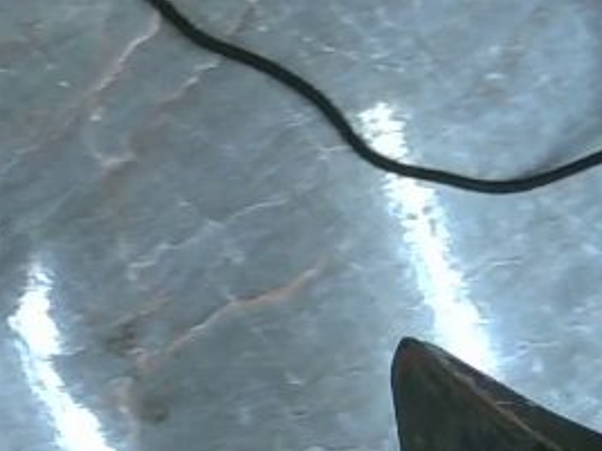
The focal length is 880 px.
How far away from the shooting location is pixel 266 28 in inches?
11.41

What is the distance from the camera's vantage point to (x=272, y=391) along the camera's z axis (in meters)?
0.302

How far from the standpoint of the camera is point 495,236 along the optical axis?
1.030 feet

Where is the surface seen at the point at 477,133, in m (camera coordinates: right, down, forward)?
(0.057, -0.031, 0.309)

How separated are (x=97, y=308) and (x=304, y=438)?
8.5cm

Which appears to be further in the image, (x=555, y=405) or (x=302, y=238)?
(x=555, y=405)

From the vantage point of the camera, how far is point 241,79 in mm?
290

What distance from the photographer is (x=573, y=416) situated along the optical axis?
0.327 metres

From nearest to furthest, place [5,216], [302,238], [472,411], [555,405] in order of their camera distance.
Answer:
1. [472,411]
2. [5,216]
3. [302,238]
4. [555,405]

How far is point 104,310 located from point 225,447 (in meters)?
0.063

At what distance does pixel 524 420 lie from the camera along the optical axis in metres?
0.115

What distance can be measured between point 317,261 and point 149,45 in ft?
0.297

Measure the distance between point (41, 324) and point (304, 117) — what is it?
0.362 ft

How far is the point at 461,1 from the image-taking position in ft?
0.996

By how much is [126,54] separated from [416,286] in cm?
12.4

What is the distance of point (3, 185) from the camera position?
0.275m

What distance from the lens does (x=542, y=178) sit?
0.310 meters

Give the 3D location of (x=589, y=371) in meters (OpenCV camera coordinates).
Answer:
(0.099, 0.051, 0.326)

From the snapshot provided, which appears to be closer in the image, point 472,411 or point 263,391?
point 472,411

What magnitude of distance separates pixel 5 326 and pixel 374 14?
0.520ft

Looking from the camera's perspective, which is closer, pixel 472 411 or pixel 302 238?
pixel 472 411

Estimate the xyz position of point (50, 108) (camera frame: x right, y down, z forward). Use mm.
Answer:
(-81, -38, 277)

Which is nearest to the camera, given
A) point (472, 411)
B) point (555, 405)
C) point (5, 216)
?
point (472, 411)
